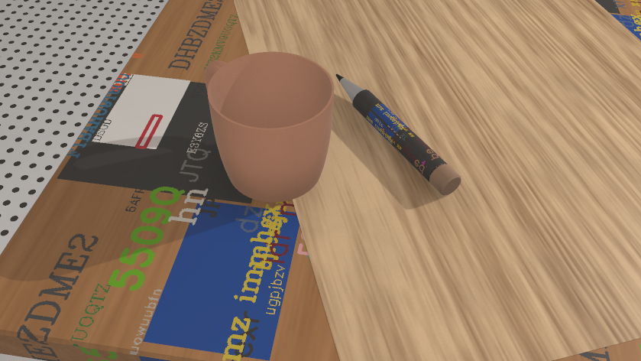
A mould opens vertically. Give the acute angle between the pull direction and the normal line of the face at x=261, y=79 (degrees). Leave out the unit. 88
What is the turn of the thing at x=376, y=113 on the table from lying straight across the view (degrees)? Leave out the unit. 58
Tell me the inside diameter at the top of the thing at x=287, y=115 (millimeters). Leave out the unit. 74
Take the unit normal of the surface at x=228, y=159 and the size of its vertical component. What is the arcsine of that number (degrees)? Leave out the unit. 5
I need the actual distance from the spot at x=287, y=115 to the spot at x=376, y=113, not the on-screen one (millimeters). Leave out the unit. 65
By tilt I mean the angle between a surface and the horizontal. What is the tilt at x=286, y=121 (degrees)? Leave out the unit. 81
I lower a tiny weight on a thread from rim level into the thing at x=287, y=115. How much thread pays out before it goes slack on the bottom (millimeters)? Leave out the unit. 64
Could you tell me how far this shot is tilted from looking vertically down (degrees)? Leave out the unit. 43
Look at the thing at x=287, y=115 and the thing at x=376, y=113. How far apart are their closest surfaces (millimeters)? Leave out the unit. 45
